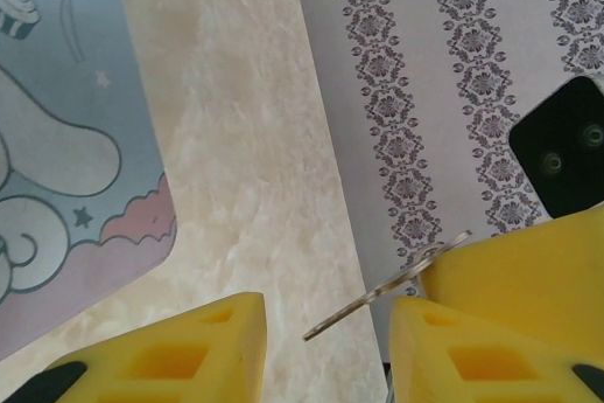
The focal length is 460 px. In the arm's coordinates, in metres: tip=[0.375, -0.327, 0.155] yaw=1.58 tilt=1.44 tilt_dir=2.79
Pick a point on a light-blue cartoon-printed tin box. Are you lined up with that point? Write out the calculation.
Light-blue cartoon-printed tin box: pixel (67, 212)
Spot straight below the gripper: (328, 316)
Error right in the image ≈ -0.020 m
Error up in the image ≈ 0.027 m
Image right, in the arm's axes = (cos(yaw), sin(yaw)) = (cos(1.58), sin(1.58)) = (-0.009, 1.000)
Image up, in the arm's axes = (-sin(yaw), cos(yaw)) = (-1.000, -0.009)
Move = error right × image right + error up × image up = -0.020 × (-0.009, 1.000) + 0.027 × (-1.000, -0.009) = (-0.027, -0.020) m
Goal = tip + move = (0.375, -0.327) + (-0.027, -0.020) = (0.348, -0.347) m
Length of the move = √((-0.027)² + (-0.020)²) = 0.034 m
Lined up (within 0.02 m)? 0.034 ≥ 0.02, so no
